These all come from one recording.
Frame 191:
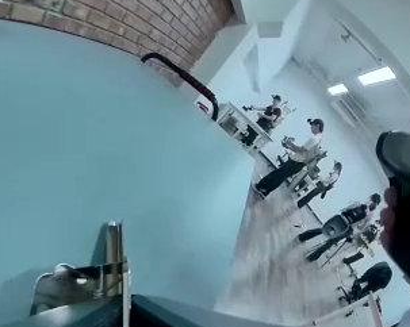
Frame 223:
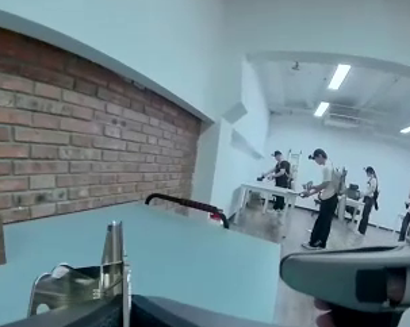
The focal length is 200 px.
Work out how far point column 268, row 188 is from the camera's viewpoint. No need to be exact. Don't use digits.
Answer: thirteen feet
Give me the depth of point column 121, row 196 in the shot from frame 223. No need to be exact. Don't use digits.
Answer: three feet
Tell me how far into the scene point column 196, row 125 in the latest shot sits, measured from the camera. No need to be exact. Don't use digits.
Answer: six feet
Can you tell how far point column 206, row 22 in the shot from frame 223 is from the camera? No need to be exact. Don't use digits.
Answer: five feet
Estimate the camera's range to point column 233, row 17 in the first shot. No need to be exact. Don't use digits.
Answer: five feet
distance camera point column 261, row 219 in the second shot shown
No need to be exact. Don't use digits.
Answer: fifteen feet
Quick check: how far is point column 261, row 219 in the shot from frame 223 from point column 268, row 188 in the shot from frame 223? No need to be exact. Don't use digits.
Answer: three feet
